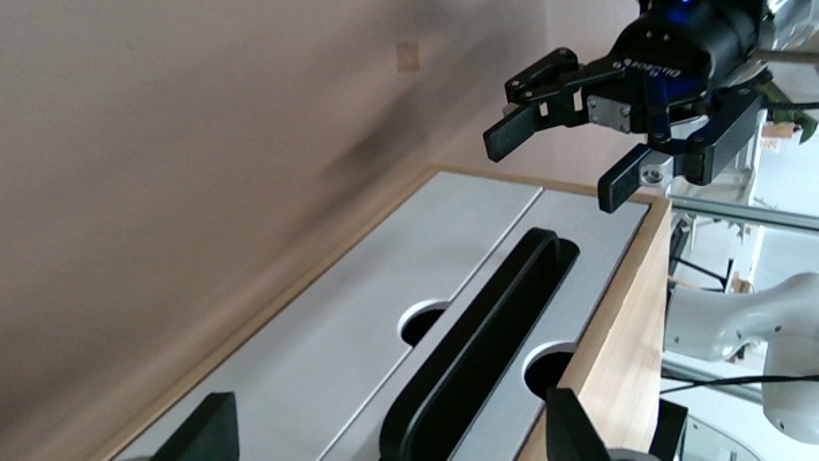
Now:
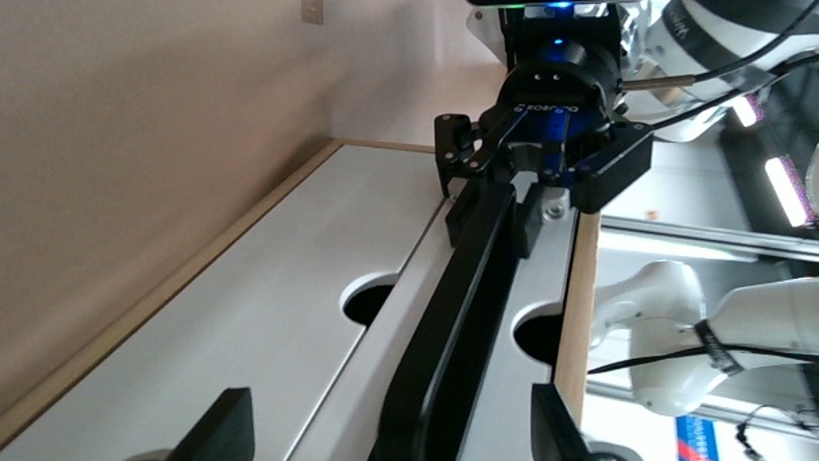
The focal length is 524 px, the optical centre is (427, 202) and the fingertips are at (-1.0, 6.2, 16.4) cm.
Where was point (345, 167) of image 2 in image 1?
[438, 195]
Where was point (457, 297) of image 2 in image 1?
[474, 324]
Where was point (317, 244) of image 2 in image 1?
[395, 269]
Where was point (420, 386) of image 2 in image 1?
[416, 401]
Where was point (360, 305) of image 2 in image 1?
[415, 328]
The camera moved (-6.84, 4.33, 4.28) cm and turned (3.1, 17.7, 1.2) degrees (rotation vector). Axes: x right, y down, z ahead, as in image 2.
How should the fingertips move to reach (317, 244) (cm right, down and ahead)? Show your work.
Same point in image 1: (395, 269)
Lens distortion: small
Without the rotation = (395, 269) rotated by (-3.1, -17.7, -1.2) degrees = (225, 307)
Disparity in x = 225 - 317 = -92 px
Pixels from centre = 225 - 427 = -202 px
Depth = (focal length · move right - pixels from centre · move ahead) / disparity = (524 · (-6.84) - (-202) · 4.28) / (-92) = (-3584.16 - (-864.56)) / (-92) = -2719.6 / (-92) = 29.6 cm
Right of the camera = (x - centre x) · depth / focal length = (317 - 427) · 29.6 / 524 = -6.2 cm
Down from the camera = (y - centre y) · depth / focal length = (244 - 202) · 29.6 / 524 = 2.4 cm
Offset = (right, down, depth) - fingertips = (-6.2, 2.4, 29.6) - (-1.0, 6.2, 16.4) = (-5.2, -3.8, 13.2) cm
Between the fingers? no
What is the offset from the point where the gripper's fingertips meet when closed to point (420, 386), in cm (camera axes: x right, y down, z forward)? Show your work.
Same point in image 1: (416, 401)
Lens distortion: small
Without the rotation = (416, 401) rotated by (-3.1, -17.7, -1.2) degrees = (250, 449)
Disparity in x = 250 - 420 = -170 px
Pixels from centre = 250 - 427 = -177 px
Depth = (focal length · move right - pixels from centre · move ahead) / disparity = (524 · (-6.84) - (-177) · 4.28) / (-170) = (-3584.16 - (-757.56)) / (-170) = -2826.6 / (-170) = 16.6 cm
Right of the camera = (x - centre x) · depth / focal length = (420 - 427) · 16.6 / 524 = -0.2 cm
Down from the camera = (y - centre y) · depth / focal length = (386 - 202) · 16.6 / 524 = 5.8 cm
Offset = (right, down, depth) - fingertips = (-0.2, 5.8, 16.6) - (-1.0, 6.2, 16.4) = (0.8, -0.4, 0.2) cm
Between the fingers? yes
